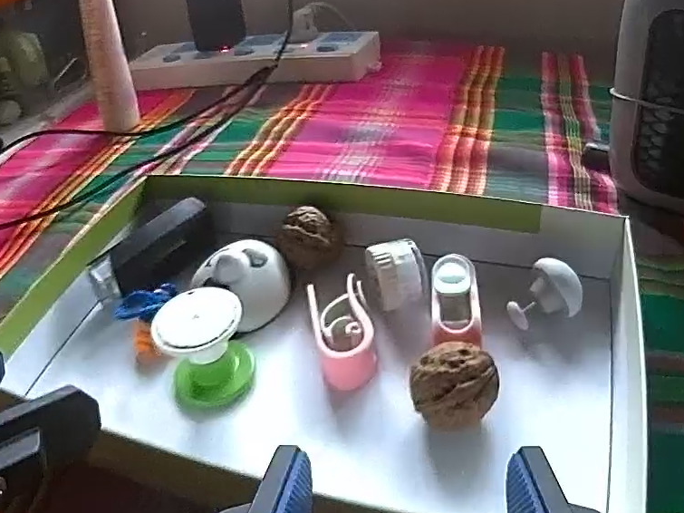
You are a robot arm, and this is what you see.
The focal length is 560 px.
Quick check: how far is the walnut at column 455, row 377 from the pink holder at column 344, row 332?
That's roughly 5.3 centimeters.
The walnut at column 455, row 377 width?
Maybe 2.9 centimeters.
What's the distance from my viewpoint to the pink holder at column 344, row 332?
Roughly 21.0 centimeters.
